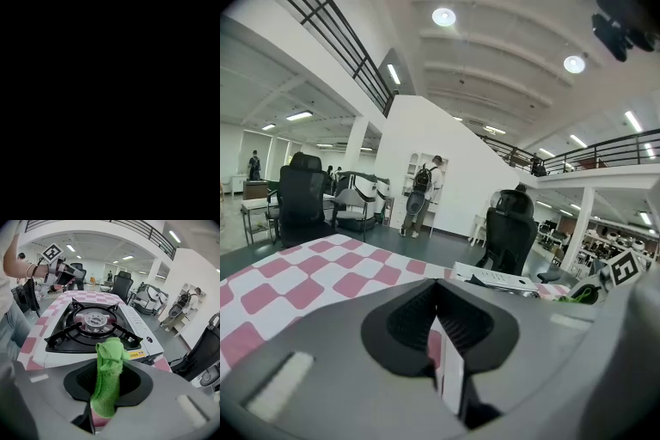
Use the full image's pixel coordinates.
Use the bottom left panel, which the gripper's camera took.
Compute the depth of the green cloth seen at x=107, y=375 in camera coordinates. Answer in cm. Reply in plain English. About 7.5 centimeters.
Tell me the distance between the camera and the stove seen at x=90, y=329. Answer in cm. Reply in plain English. Roughly 16.2 centimeters from the viewpoint.
Out of pixel x=169, y=324 and pixel x=93, y=345, which one is the farther away? Reply in plain English. Pixel x=169, y=324 is further.
Please tell me whether pixel x=133, y=270 or pixel x=123, y=362 is farther from the camera. Reply in plain English. Pixel x=133, y=270.
